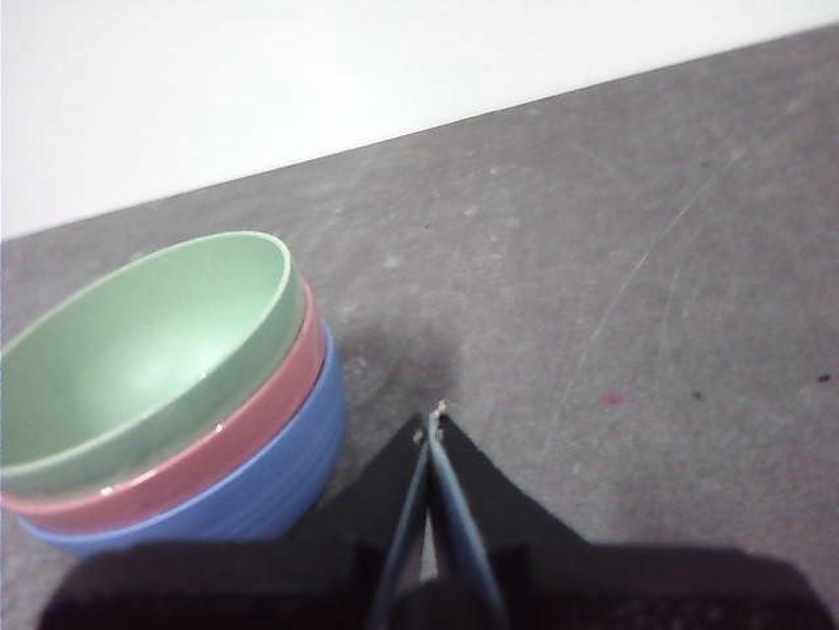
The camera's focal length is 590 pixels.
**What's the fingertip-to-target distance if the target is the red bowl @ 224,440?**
Approx. 0.109 meters

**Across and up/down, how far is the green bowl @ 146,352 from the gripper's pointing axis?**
0.152 meters left, then 0.062 meters down

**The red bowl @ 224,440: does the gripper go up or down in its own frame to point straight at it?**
Down

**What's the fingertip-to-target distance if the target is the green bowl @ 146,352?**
Approx. 0.240 meters

